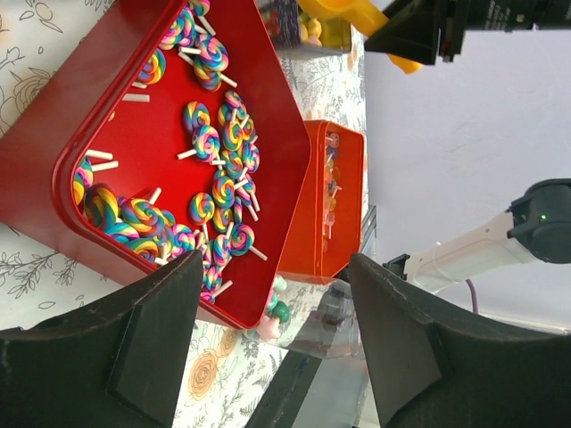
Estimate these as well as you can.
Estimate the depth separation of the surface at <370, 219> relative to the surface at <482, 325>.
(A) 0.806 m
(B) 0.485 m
A
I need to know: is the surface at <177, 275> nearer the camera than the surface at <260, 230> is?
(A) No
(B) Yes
B
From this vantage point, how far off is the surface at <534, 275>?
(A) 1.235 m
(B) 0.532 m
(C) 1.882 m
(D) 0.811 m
D
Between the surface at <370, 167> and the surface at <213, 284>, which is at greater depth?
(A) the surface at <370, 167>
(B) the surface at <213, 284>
A
